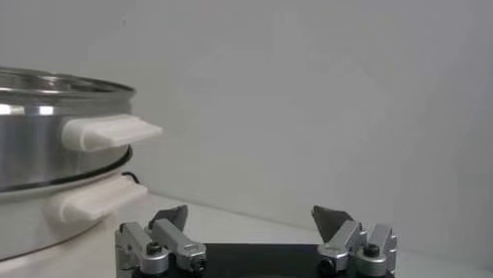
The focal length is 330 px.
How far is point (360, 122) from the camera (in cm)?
54.1
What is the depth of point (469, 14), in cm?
48.1
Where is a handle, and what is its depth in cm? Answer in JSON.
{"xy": [104, 132], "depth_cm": 25.3}
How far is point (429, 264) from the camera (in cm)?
52.1
